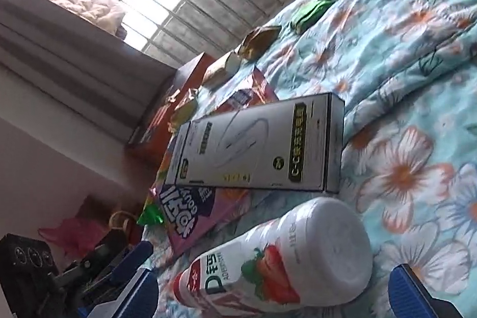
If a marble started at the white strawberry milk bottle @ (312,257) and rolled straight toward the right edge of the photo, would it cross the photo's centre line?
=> no
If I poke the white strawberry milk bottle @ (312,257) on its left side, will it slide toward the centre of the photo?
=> no
